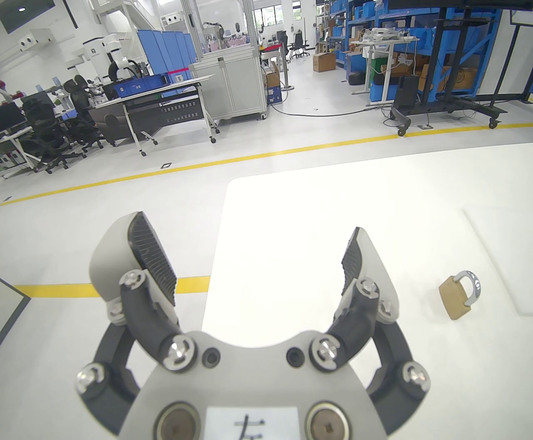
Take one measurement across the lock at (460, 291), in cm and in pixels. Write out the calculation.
Real size ≈ 4.2 cm
Edges: (453, 276), (469, 310)
Size in the image = √((469 - 453)² + (310 - 276)²) = 38 px
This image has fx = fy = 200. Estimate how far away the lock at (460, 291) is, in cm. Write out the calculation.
Depth = focal length × real size / size in the image = 200 × 4.2 / 38 = 22.1 cm
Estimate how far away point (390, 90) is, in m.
2.639
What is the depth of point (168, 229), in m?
1.531
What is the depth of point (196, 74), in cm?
257.8
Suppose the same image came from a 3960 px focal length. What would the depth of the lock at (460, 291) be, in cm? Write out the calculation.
Depth = focal length × real size / size in the image = 3960 × 4.2 / 38 = 437.7 cm
